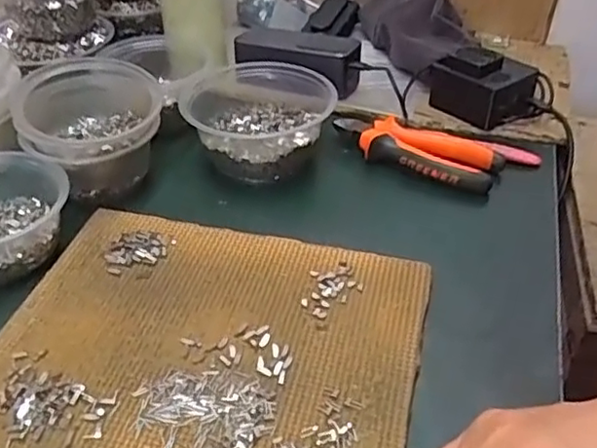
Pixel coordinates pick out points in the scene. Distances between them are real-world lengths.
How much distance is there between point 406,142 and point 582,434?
357mm

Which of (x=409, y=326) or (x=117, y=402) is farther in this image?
(x=409, y=326)

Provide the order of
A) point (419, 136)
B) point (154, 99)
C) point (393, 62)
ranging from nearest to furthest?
1. point (154, 99)
2. point (419, 136)
3. point (393, 62)

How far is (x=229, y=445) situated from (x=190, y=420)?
3.0 cm

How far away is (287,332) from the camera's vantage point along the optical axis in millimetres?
411

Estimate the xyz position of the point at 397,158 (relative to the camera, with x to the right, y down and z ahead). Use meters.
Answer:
(0.089, -0.059, 0.574)

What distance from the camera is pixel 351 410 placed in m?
0.365

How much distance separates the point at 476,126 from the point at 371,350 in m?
0.301

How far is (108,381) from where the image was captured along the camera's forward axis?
38.1 centimetres

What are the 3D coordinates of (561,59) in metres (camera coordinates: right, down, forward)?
(0.290, -0.182, 0.711)

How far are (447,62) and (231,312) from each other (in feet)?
1.134

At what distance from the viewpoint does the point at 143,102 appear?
0.541 meters

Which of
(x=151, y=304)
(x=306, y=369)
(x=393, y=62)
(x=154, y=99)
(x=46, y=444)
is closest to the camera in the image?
(x=46, y=444)

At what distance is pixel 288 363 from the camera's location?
1.276 feet

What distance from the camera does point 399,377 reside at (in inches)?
15.13

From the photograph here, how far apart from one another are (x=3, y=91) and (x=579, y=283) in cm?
51.3

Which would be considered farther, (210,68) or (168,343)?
(210,68)

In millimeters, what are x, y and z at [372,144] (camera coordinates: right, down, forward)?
(66, -71, 570)

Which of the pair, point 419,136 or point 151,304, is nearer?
point 151,304

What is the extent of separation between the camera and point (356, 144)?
0.587 m

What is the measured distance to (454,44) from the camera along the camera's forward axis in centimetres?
66.6

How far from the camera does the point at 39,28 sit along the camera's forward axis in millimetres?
628

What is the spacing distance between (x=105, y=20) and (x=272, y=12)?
21.0 cm
